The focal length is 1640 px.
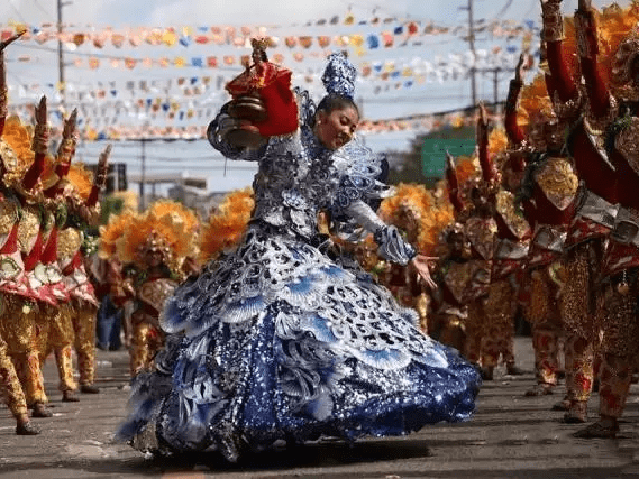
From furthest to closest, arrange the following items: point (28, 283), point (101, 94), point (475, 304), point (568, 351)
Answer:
1. point (101, 94)
2. point (475, 304)
3. point (28, 283)
4. point (568, 351)

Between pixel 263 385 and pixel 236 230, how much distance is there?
734 cm

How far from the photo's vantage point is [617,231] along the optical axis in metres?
8.80

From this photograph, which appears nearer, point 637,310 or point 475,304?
point 637,310

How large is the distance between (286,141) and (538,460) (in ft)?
7.04

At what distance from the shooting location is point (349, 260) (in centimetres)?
904

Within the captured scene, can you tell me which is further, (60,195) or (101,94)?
(101,94)

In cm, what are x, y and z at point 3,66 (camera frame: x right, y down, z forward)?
(-204, -112, 1059)

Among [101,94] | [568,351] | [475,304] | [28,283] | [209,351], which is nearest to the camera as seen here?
[209,351]

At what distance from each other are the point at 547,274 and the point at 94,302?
619cm

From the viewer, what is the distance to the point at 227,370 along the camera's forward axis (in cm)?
821

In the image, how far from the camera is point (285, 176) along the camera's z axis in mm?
8811

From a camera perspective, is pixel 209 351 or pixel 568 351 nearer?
pixel 209 351

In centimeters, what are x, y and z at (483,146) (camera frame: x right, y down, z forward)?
(150, -85, 1500)

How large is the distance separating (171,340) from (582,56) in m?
2.66

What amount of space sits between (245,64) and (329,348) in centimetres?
176

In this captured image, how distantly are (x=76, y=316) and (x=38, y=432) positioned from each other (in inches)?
240

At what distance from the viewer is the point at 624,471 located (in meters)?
7.67

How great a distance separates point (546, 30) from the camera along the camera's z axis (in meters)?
9.24

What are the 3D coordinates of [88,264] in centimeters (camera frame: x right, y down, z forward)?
(-278, 30, 1968)

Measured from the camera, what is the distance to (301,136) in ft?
29.2

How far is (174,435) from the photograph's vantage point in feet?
26.8

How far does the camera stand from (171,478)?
778cm
